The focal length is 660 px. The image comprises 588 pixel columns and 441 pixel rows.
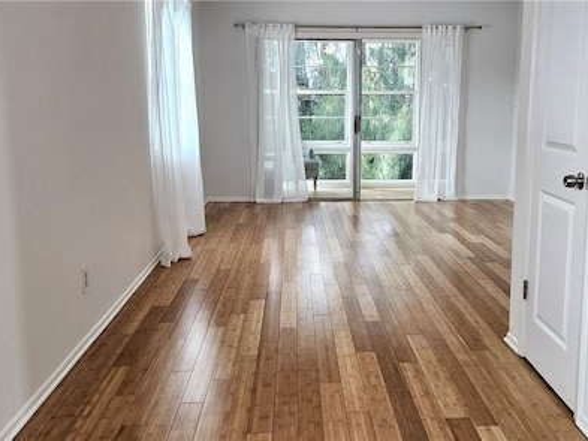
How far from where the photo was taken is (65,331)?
2870 millimetres

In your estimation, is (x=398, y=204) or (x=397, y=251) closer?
(x=397, y=251)

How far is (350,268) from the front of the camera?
459 cm

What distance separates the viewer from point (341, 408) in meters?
2.46

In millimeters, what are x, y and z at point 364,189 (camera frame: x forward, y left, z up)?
(8212, -883, 394)

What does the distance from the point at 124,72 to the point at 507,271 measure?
2.79 meters

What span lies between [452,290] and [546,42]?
5.93ft

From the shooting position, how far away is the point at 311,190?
8.07m

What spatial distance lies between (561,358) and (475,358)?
0.51 metres

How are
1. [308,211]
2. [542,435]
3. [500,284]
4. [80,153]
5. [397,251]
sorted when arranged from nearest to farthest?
[542,435] < [80,153] < [500,284] < [397,251] < [308,211]

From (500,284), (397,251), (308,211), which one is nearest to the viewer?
(500,284)

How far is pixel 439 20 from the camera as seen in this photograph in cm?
740

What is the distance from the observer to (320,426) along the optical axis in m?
2.33

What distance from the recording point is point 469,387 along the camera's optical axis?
2611 millimetres

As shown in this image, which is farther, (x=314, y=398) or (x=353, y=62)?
(x=353, y=62)

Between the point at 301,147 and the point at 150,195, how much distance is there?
10.8ft

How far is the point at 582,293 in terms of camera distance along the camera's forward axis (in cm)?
225

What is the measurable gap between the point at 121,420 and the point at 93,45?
6.20ft

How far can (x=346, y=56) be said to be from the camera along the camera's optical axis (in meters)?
7.54

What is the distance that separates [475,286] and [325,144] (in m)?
3.97

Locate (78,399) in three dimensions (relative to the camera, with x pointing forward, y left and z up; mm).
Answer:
(2593, 816, -684)

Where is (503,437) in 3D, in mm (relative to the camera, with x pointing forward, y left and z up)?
(2208, -717, -744)
